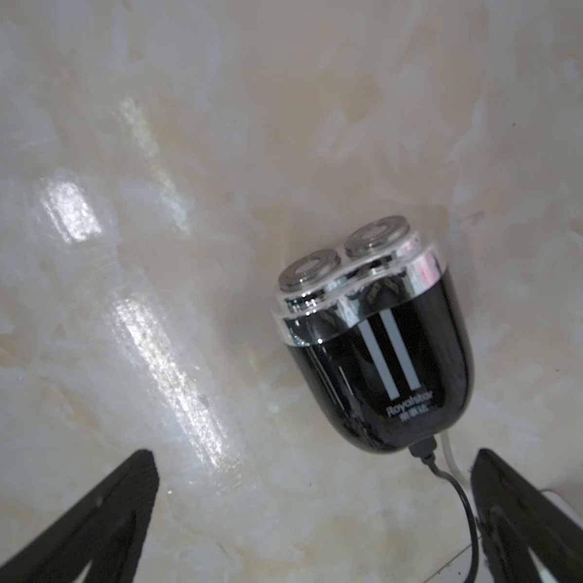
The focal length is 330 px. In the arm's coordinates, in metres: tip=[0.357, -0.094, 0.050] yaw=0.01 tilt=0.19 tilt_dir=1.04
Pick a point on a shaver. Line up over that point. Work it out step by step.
Shaver: pixel (366, 310)
Spot straight below the gripper: (305, 384)
Offset right in the picture: about 0.015 m
Offset up in the picture: about 0.044 m
Picture right, in the arm's axes = (cos(yaw), sin(yaw)) = (cos(0.01), sin(0.01)) = (1.000, 0.010)
Picture up, in the arm's axes = (-sin(yaw), cos(yaw)) = (-0.010, 1.000)
Move = offset right * picture right + offset up * picture up = 0.015 * (1.000, 0.010) + 0.044 * (-0.010, 1.000) = (0.015, 0.044) m
Target = tip + move = (0.357, -0.094) + (0.015, 0.044) = (0.372, -0.050) m
Length of the move = sqrt(0.015^2 + 0.044^2) = 0.046 m
Already lined up (within 0.02 m)? 0.046 >= 0.02, so no
